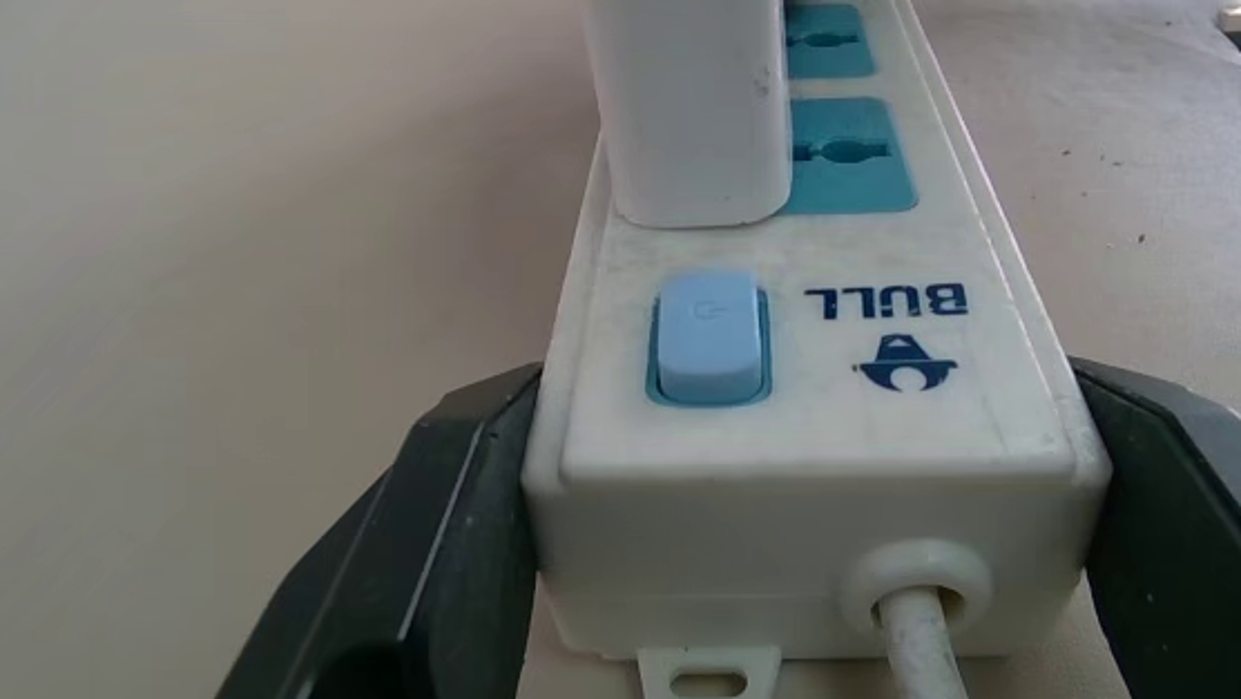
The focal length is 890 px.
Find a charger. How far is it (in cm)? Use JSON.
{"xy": [679, 10], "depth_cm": 9.6}
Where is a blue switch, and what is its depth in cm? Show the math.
Location: (706, 340)
Opposite edges: (652, 338), (766, 338)
Span in the image = 766 - 652 = 114 px
Actual span: about 1.2 cm
Distance = focal length * actual span / span in the image = 890 * 1.2 / 114 = 9.4 cm
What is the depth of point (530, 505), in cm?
8.6
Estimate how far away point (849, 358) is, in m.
0.094
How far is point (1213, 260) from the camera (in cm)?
15.5
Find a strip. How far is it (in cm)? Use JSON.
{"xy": [893, 367], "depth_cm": 9.3}
